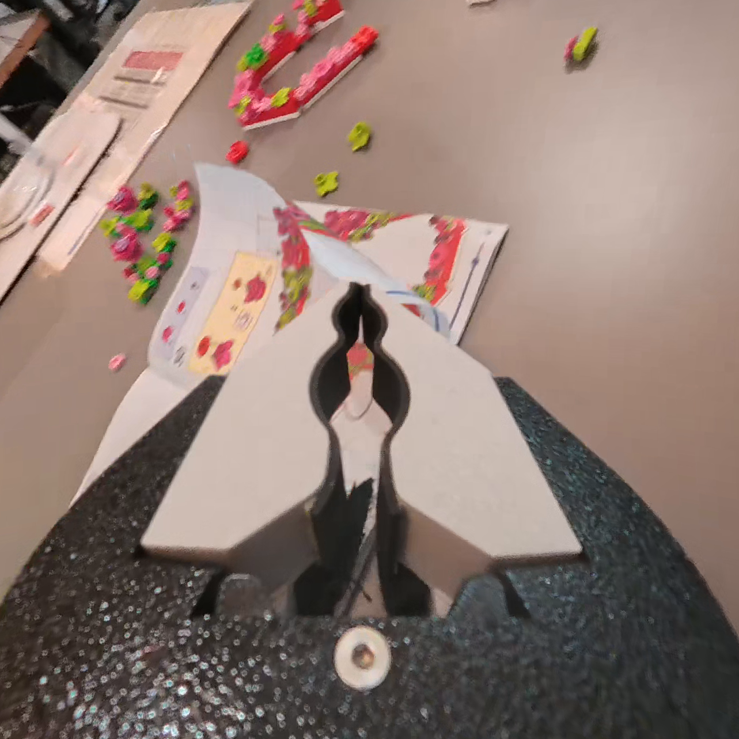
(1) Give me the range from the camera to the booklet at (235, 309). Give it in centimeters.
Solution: 24.5 cm.
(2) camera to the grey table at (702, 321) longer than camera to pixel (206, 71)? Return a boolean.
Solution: False
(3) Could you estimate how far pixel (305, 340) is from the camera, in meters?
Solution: 0.106 m.
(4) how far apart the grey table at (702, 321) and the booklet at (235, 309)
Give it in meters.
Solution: 0.203 m.
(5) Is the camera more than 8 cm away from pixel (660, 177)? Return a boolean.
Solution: True
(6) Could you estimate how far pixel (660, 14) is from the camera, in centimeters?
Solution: 20.0 cm.
